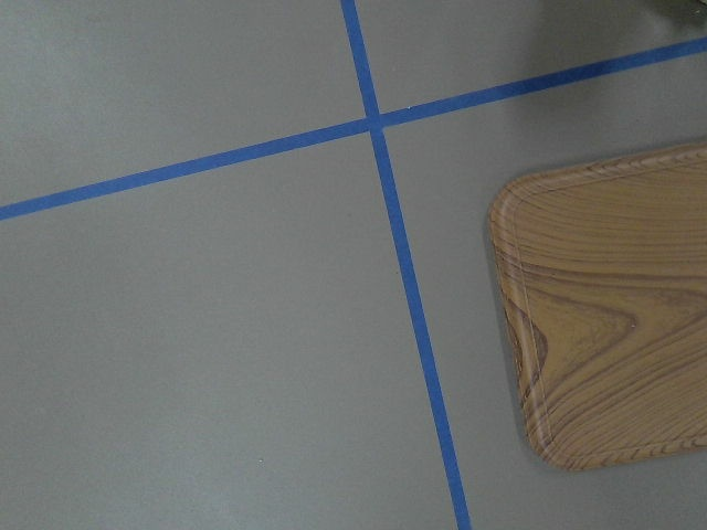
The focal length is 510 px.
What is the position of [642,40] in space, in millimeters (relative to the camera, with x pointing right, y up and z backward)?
(205, 161, -362)

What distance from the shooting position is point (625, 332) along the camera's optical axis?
36.1cm

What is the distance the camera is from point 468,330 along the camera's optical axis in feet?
1.252

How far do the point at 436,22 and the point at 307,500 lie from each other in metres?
0.371

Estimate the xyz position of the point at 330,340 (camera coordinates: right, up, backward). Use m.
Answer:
(-0.017, -0.056, -0.388)

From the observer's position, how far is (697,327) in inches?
14.11

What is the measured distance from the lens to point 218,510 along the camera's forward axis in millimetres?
402

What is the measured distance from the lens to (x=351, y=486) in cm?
39.5

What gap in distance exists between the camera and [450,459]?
38.9 centimetres

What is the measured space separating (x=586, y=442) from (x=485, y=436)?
2.76 inches

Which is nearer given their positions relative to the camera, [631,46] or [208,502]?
[631,46]

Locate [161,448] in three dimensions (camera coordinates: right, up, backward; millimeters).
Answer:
(-150, -142, -401)

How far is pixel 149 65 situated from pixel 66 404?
0.886 ft

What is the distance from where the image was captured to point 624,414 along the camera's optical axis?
36.5 cm

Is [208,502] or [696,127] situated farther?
[208,502]

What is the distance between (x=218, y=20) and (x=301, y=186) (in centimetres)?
13.6

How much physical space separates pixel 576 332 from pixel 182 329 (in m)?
0.290

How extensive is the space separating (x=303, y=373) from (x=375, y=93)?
21.6 centimetres

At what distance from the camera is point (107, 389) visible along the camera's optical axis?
0.400 metres

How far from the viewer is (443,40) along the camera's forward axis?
14.57 inches
